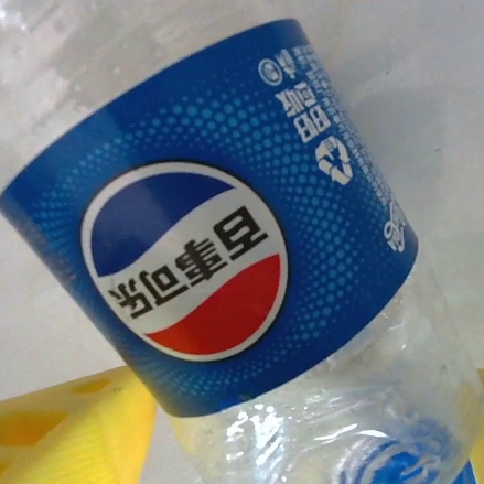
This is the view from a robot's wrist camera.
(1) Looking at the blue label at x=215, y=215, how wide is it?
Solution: 55 millimeters
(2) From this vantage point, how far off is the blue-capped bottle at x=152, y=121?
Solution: 59 millimeters
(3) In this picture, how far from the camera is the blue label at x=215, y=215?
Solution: 62 millimeters
